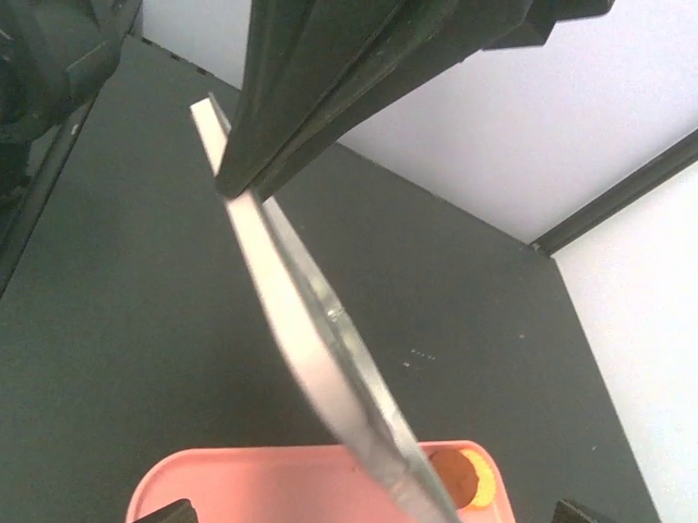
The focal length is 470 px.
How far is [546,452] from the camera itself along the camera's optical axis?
48.8 cm

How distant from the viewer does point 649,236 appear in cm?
71.1

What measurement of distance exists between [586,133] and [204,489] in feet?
2.189

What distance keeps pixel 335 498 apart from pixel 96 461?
0.151 meters

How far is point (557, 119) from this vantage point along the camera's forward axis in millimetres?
652

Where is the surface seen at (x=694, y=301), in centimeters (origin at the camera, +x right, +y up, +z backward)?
(47.8, -5.5, -63.0)

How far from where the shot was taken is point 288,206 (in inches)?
17.97

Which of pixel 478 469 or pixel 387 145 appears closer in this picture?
pixel 478 469

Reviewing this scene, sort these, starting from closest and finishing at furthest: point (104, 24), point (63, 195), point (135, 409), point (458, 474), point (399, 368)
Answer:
point (104, 24) → point (135, 409) → point (63, 195) → point (458, 474) → point (399, 368)

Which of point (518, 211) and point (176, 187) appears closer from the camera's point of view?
point (176, 187)

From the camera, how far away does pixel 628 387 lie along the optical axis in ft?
2.189

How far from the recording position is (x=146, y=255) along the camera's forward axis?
13.24 inches

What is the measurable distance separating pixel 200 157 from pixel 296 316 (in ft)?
1.163

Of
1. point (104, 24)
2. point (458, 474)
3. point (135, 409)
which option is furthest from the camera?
point (458, 474)

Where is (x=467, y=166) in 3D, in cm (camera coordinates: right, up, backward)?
(18.0, 14.5, -71.1)

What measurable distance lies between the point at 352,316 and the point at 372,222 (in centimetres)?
13.9

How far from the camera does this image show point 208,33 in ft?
1.732

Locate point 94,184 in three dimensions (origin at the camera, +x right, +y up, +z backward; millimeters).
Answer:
(-182, 55, -343)

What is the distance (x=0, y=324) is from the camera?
261 mm

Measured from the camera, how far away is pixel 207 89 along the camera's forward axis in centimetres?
48.3

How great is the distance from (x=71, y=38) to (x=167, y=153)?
7.35 inches

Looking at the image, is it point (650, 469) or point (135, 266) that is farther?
point (650, 469)

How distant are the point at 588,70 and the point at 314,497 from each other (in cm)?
59.3
